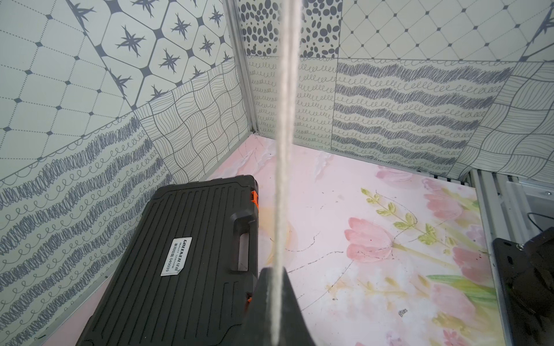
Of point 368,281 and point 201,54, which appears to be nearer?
point 368,281

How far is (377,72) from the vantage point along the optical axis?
1.685ft

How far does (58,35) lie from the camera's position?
32.1 centimetres

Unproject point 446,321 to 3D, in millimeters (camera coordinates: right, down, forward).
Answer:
(289, 239, 324)

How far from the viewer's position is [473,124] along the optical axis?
0.48 metres

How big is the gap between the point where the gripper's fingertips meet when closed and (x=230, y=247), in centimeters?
31.1

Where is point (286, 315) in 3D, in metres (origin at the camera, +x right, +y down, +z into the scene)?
(0.005, 0.046, 0.065)

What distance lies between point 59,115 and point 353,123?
2.313 feet

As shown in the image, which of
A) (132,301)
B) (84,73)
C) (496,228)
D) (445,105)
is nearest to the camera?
(132,301)

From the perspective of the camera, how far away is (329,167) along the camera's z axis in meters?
0.61

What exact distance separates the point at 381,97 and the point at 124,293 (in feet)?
2.35

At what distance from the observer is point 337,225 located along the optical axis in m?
0.47

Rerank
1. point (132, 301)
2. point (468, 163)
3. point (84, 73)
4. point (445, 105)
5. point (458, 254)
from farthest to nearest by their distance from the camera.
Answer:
1. point (468, 163)
2. point (445, 105)
3. point (458, 254)
4. point (84, 73)
5. point (132, 301)

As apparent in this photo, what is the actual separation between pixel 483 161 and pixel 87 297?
1.02 meters

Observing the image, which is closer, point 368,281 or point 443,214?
point 368,281

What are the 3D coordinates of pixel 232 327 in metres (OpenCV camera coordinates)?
(-0.060, 0.221, 0.289)

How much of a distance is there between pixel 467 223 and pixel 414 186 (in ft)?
0.41

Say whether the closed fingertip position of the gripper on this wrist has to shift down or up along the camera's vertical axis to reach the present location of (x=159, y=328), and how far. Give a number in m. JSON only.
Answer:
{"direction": "down", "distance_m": 0.180}

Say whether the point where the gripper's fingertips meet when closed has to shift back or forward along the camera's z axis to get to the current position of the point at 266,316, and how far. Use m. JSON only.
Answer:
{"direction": "back", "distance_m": 0.028}

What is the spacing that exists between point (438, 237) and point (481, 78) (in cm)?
34.0

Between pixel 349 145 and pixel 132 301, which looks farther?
pixel 349 145

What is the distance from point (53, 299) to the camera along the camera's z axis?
0.40 metres

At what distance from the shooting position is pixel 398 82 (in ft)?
1.65

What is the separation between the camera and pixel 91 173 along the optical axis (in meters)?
0.40

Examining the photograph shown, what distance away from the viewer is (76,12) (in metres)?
0.33

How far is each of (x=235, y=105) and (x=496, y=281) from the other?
0.79 meters

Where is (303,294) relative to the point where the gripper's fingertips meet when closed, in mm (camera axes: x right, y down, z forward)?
(58, 178, 281)
